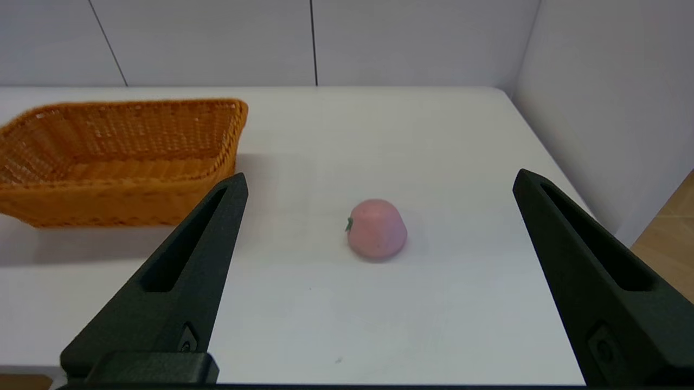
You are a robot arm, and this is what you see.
estimated depth of the spot at (212, 115) - 448 mm.
the spot at (306, 209) ↔ the spot at (59, 305) distance - 235 mm.
farther from camera (the spot at (546, 286) vs the spot at (306, 209)) - The spot at (306, 209).
the spot at (49, 73) camera range - 688 mm.
the spot at (466, 108) vs the spot at (59, 305) nearer camera - The spot at (59, 305).
lens-to-spot at (276, 264) distance - 331 mm.
distance between the spot at (276, 264) and the spot at (466, 108) - 422 mm.
